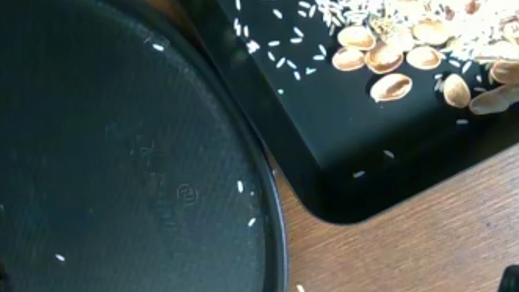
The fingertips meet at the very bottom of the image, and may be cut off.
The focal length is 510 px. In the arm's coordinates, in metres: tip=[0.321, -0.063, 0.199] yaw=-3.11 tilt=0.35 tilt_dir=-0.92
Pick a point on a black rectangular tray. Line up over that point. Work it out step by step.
Black rectangular tray: pixel (400, 143)
Going straight down, the gripper lands at: (326, 114)
Error right in the image ≈ 0.042 m
Error up in the image ≈ -0.014 m
Image right, in the arm's axes = (cos(yaw), sin(yaw)) = (cos(-3.11), sin(-3.11)) = (-1.000, -0.032)
Image up, in the arm's axes = (-sin(yaw), cos(yaw)) = (0.032, -1.000)
Move = error right × image right + error up × image up = 0.042 × (-1.000, -0.032) + (-0.014) × (0.032, -1.000) = (-0.042, 0.013) m
Target = tip + move = (0.321, -0.063) + (-0.042, 0.013) = (0.279, -0.050) m
Length of the move = √((-0.042)² + 0.013²) = 0.044 m
Lined up before the move (within 0.02 m)? 0.044 ≥ 0.02, so no
